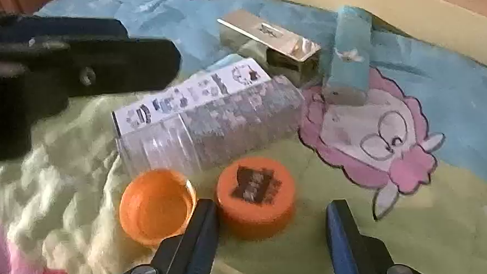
Q1. Tell me how wide the orange cap @ (254,189) is. (in cm)
A1. 2.7 cm

